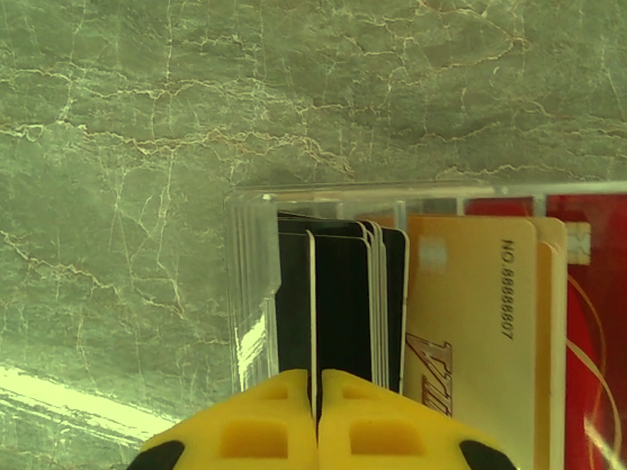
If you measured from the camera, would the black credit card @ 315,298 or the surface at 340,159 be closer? The black credit card @ 315,298 is closer.
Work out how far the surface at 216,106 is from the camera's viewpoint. Depth: 15.4 centimeters.
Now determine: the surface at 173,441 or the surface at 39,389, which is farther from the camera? It would be the surface at 39,389.
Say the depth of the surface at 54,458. Looks like 16.4 centimeters.
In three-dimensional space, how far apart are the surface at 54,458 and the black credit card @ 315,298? It's about 12.9 centimeters.
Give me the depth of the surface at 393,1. The surface at 393,1 sits about 15.4 centimeters away.
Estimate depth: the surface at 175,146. Approximately 15.5 centimeters.
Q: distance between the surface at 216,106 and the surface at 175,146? Estimated: 2.0 centimeters.
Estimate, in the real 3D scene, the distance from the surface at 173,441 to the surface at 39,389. Approximately 12.8 centimeters.
